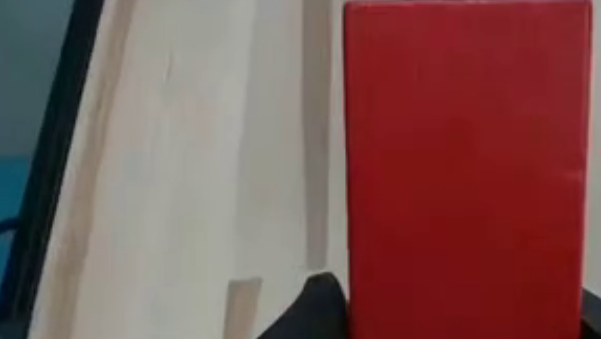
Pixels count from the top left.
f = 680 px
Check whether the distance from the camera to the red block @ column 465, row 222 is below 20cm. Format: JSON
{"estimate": true}
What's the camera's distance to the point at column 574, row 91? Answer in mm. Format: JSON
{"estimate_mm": 76}
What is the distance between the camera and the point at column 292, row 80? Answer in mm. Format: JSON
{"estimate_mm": 329}
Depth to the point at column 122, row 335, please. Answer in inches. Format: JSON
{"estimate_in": 11.6}
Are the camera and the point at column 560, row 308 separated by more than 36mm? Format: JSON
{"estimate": true}
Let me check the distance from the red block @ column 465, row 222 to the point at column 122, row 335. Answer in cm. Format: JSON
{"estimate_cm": 24.3}
